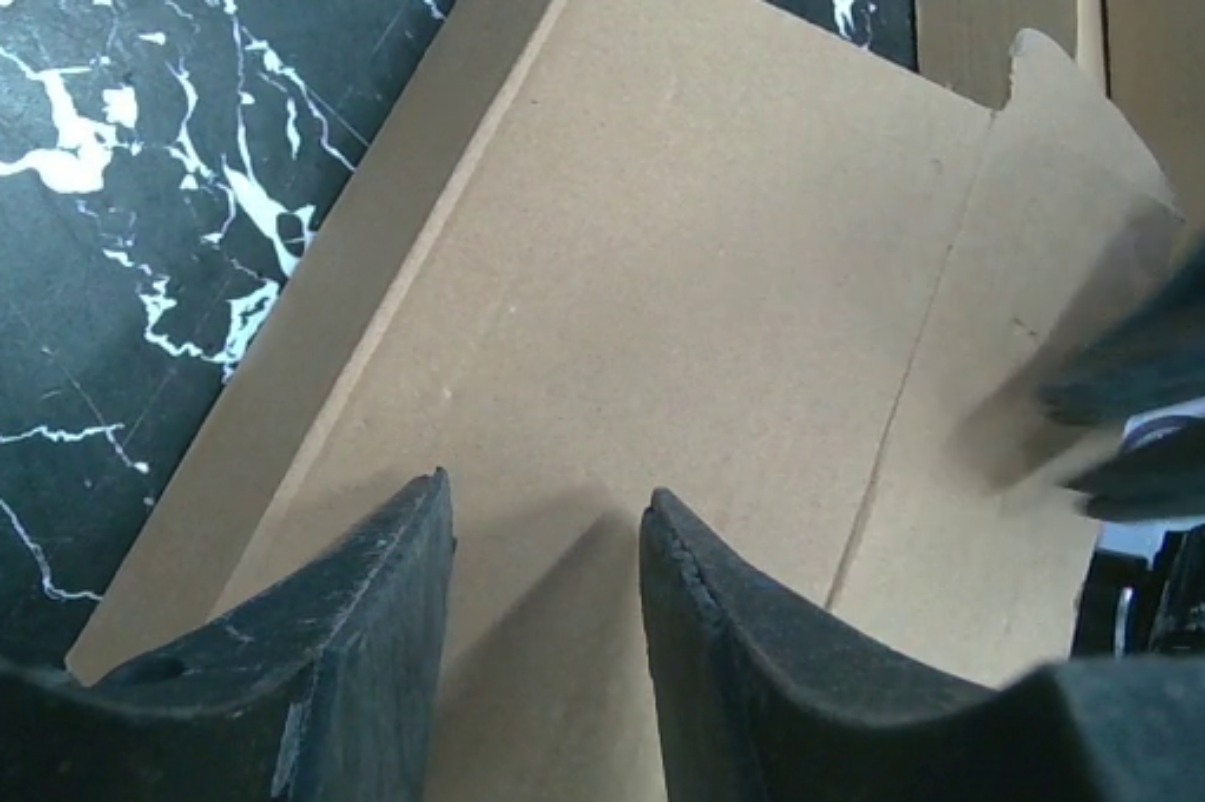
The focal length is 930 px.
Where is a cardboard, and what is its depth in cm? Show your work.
Pixel: (654, 239)
Edge pixels: (328, 221), (1064, 649)
Apparent size = sqrt((1064 - 328)^2 + (649 - 221)^2) = 851 px
Actual size ≈ 16.6 cm
Distance = focal length * actual size / apparent size = 930 * 16.6 / 851 = 18.1 cm
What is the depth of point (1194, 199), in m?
0.367
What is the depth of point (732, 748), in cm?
7.1
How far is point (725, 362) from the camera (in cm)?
16.6
